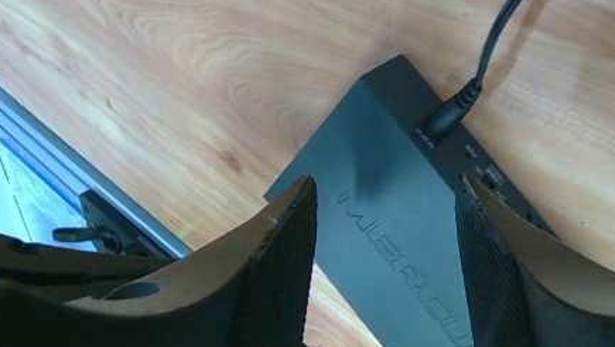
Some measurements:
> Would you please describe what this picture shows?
A dark, flat box with raised lettering rests on a light wood-grain surface with a black cable plugged into it, while dark gripper fingers reach in from the bottom of the view.
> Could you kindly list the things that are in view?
In view are a dark box with raised lettering, a black cable with a plug, a wood-grain surface, dark gripper fingers, and part of a blue-grey edged object at the left.
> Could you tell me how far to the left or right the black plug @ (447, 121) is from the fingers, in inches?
right: 0.8 inches
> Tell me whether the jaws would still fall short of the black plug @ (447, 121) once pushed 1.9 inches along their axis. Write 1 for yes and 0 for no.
0
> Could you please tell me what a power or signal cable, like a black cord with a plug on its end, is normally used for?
It is normally used to carry electrical power or signals to a device.
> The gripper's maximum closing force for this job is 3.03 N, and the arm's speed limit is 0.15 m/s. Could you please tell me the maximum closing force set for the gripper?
The maximum closing force for the gripper is 3.03 N.
